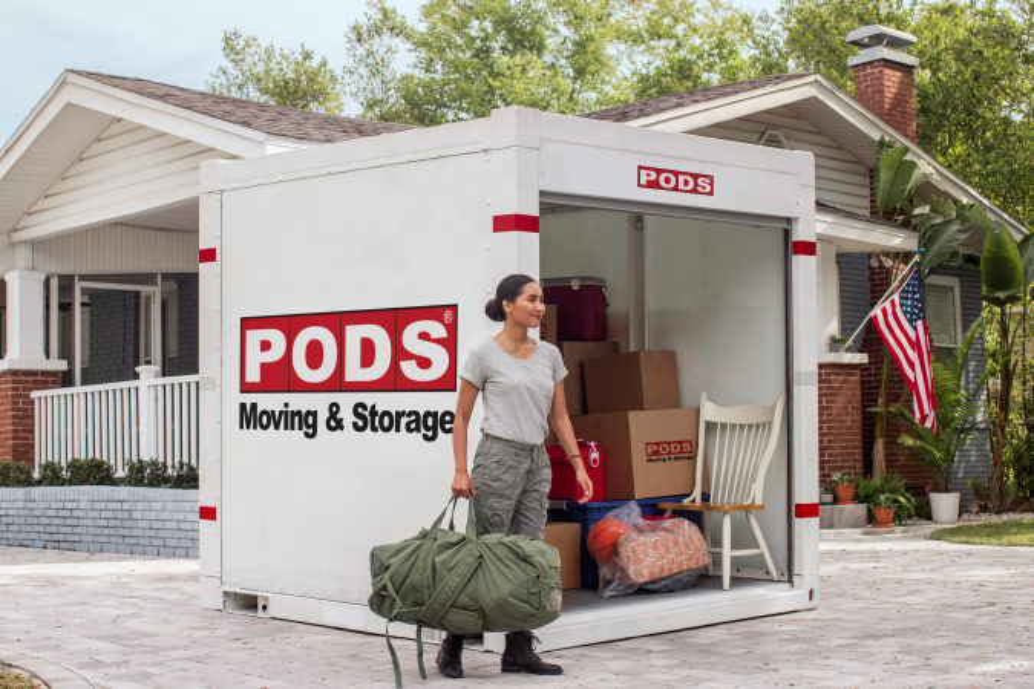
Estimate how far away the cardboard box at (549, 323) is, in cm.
902.3
